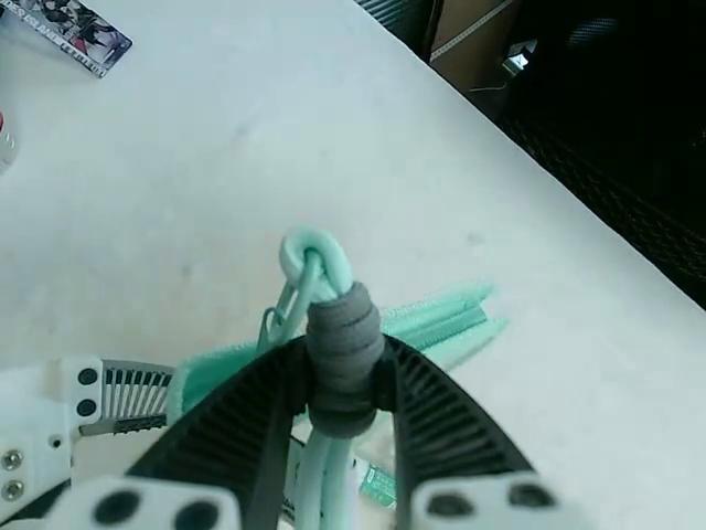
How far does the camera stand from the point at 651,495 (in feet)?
1.164

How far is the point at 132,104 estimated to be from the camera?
0.407 meters

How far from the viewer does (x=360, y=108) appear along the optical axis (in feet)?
1.482

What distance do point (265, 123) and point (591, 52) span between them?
328 mm

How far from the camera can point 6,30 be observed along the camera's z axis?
41.1 cm

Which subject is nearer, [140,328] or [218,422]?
[218,422]

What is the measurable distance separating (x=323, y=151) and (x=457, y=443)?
1.190 feet

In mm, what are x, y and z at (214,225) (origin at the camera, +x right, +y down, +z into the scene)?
(-115, -30, 377)

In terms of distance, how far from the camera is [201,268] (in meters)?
0.361

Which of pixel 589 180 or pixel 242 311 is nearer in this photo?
pixel 242 311

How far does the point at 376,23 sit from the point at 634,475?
456 mm

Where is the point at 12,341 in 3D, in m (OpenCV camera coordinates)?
(-0.224, 0.049, 0.316)

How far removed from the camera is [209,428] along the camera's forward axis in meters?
0.095

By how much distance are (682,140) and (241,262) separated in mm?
416

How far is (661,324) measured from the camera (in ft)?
1.363

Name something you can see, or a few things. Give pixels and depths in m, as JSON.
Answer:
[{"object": "printed card", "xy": [72, 34], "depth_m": 0.401}]

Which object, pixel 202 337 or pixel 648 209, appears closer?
pixel 202 337

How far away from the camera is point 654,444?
14.61 inches
